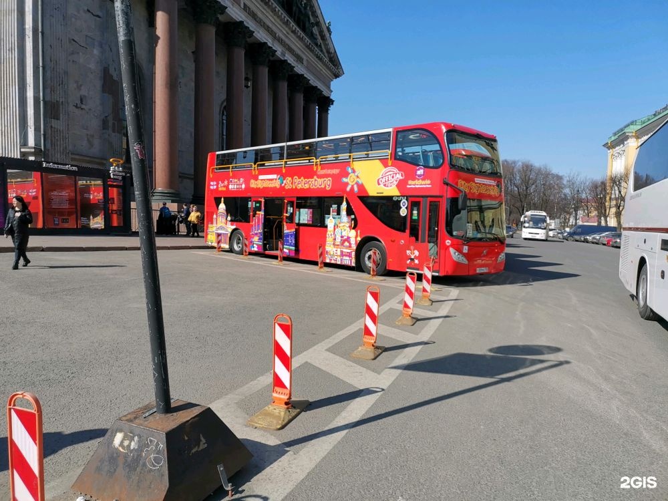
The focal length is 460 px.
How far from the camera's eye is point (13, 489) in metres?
2.31

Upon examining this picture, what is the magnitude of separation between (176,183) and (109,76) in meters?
6.67

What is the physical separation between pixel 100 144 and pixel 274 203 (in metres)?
13.6

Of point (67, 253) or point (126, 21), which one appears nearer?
point (126, 21)

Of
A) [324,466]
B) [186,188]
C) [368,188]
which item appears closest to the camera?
[324,466]

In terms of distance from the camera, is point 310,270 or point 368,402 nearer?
point 368,402

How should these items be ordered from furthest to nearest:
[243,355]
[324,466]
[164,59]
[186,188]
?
1. [186,188]
2. [164,59]
3. [243,355]
4. [324,466]

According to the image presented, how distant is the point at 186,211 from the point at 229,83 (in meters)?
10.7

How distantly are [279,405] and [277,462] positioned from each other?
0.81m

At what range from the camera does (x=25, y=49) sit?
2095 centimetres

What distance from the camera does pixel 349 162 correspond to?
48.7 feet

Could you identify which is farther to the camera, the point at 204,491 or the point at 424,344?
the point at 424,344

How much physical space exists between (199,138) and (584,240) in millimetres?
44895

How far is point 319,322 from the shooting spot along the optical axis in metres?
7.77

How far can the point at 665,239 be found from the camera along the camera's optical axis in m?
7.47

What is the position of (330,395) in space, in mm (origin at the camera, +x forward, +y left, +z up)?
(4629, 30, -1441)

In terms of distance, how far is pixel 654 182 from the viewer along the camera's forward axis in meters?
8.34

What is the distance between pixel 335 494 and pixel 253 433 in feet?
3.41

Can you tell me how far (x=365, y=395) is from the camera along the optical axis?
4.64 m

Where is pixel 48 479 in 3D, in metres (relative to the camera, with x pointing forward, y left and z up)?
(3.01, 1.85, -1.49)

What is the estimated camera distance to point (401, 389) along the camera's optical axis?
4844mm

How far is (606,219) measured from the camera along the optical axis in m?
69.3

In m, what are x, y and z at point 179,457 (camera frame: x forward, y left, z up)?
(2.79, 0.93, -1.24)
